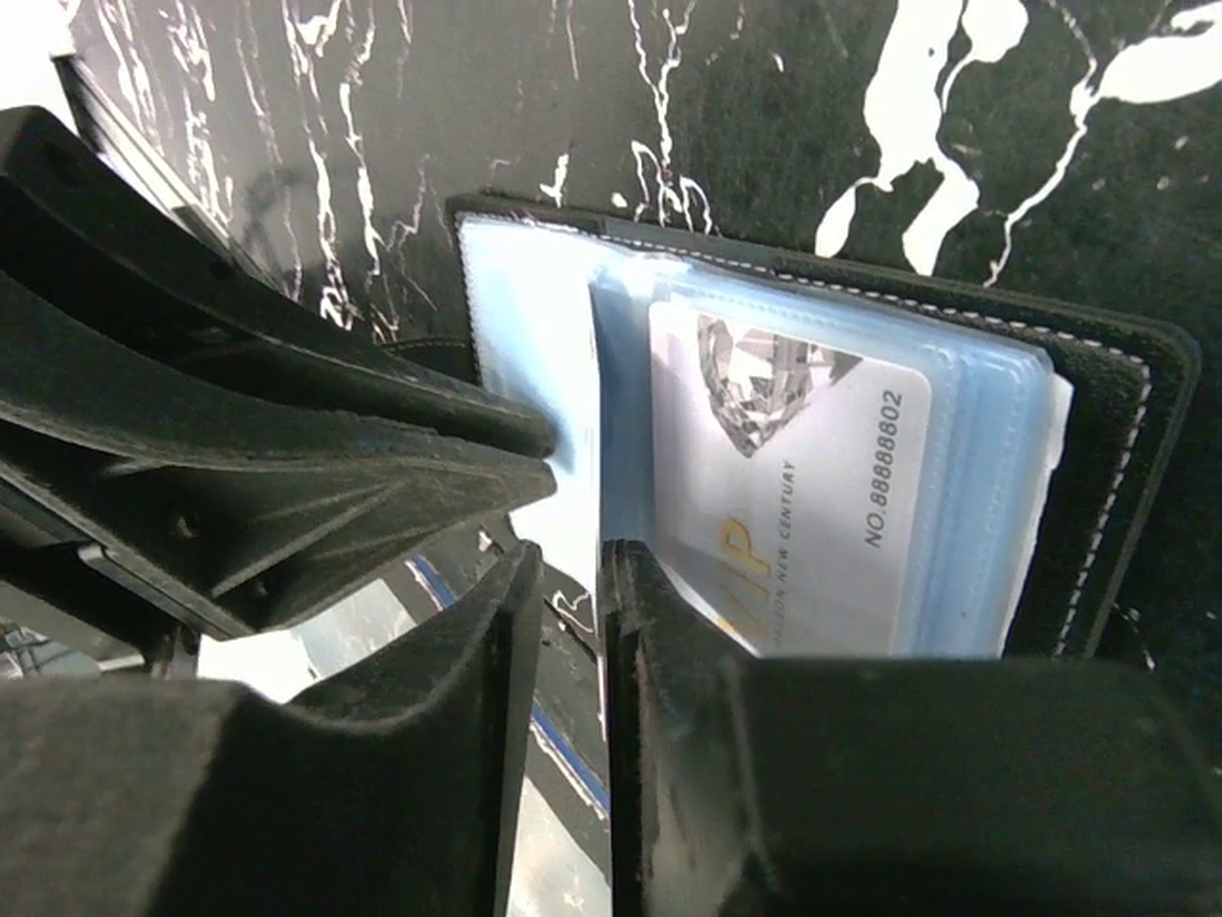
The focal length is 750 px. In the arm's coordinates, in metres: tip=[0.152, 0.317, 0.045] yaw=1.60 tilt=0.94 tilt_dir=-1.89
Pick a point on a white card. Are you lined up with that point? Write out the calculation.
White card: pixel (787, 438)
Going straight down, the gripper lands at: (650, 510)
Offset right in the picture ≈ 0.033 m
Offset up in the picture ≈ 0.036 m
Picture right, in the arm's axes = (cos(yaw), sin(yaw)) = (cos(1.60), sin(1.60)) = (-0.029, 1.000)
Picture up, in the arm's axes = (-sin(yaw), cos(yaw)) = (-1.000, -0.029)
Move = offset right * picture right + offset up * picture up = 0.033 * (-0.029, 1.000) + 0.036 * (-1.000, -0.029) = (-0.037, 0.032) m
Goal = tip + move = (0.152, 0.317) + (-0.037, 0.032) = (0.115, 0.349) m
Distance to move = sqrt((-0.037)^2 + 0.032^2) = 0.049 m
Lined up (within 0.02 m)? 0.049 >= 0.02, so no
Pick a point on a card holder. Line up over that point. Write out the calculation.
Card holder: pixel (1131, 367)
Going straight down, the gripper lands at: (650, 510)
Offset right in the picture ≈ 0.070 m
Offset up in the picture ≈ 0.060 m
Picture right, in the arm's axes = (cos(yaw), sin(yaw)) = (cos(1.60), sin(1.60)) = (-0.029, 1.000)
Picture up, in the arm's axes = (-sin(yaw), cos(yaw)) = (-1.000, -0.029)
Move = offset right * picture right + offset up * picture up = 0.070 * (-0.029, 1.000) + 0.060 * (-1.000, -0.029) = (-0.062, 0.068) m
Goal = tip + move = (0.152, 0.317) + (-0.062, 0.068) = (0.090, 0.385) m
Distance to move = sqrt((-0.062)^2 + 0.068^2) = 0.092 m
Lined up before the move (within 0.02 m)? 0.092 >= 0.02, so no
